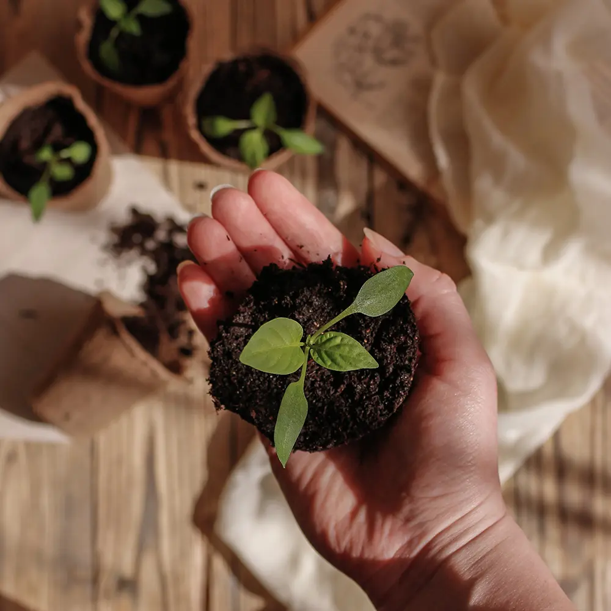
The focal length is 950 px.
Is it more than 19 inches from the camera to the young sprout @ 322,349? Yes or no?
No
Give the depth of the point at 40,10 relative to the camera. (in inches)
18.9 inches
How far is the green leaf @ 290,420 from me, looking through this camera, in inches?
12.3 inches
What's the depth to the point at 521,226, in inches?
17.7 inches
Quick one: depth of the point at 239,400, in inches?
13.4 inches
Quick one: depth of the point at 18,2, in inches?
18.9 inches
What distance separates the green leaf @ 290,420 from the point at 18,2, in inches?
11.4 inches
